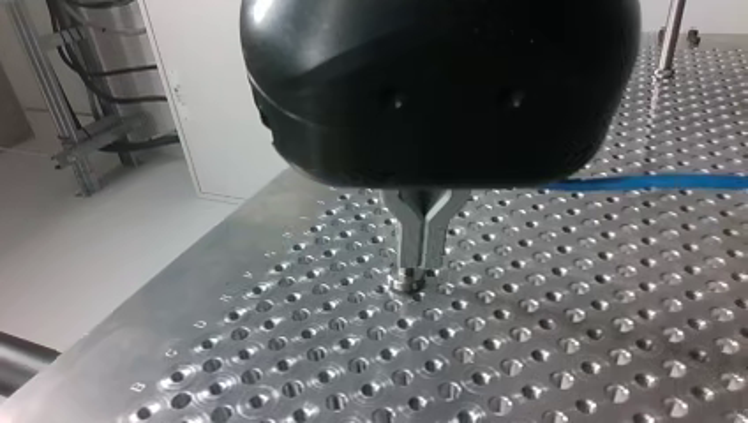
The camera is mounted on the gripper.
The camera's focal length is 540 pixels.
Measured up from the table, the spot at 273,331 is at 0 millimeters.
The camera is 173 millimeters above the table.
